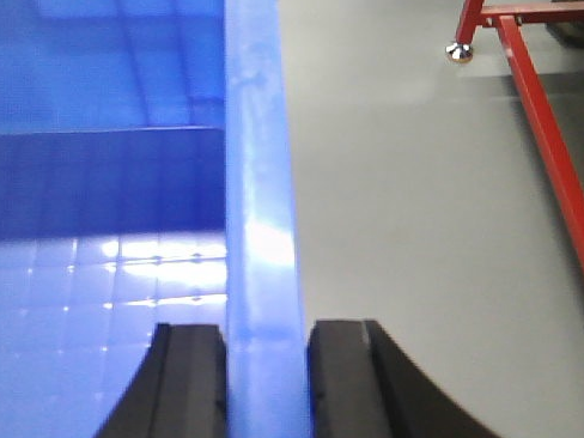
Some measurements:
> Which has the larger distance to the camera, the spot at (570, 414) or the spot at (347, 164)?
The spot at (347, 164) is further.
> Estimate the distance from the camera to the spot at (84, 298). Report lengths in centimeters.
That's 28.6 centimetres.
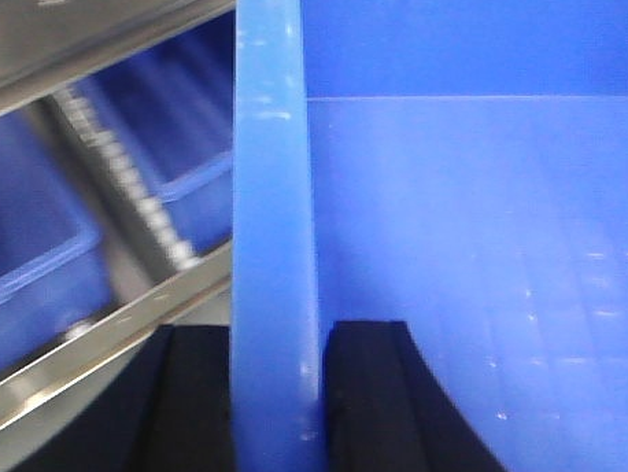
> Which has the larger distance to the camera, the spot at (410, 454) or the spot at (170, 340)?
The spot at (170, 340) is further.
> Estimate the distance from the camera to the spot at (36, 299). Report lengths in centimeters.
That's 78.4 centimetres.
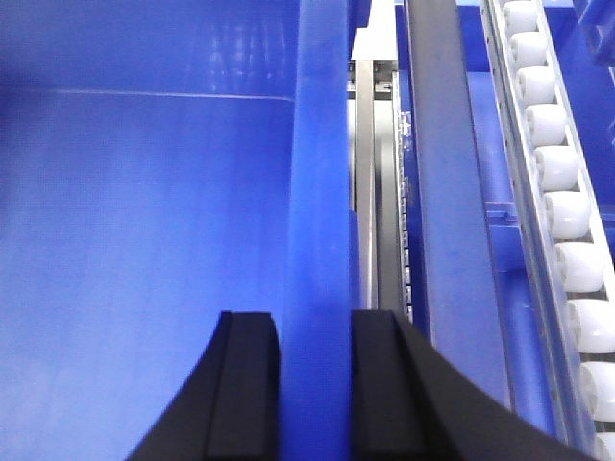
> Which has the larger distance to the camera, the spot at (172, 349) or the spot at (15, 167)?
The spot at (15, 167) is further.
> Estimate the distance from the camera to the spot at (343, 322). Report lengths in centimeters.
That's 10.1 centimetres.
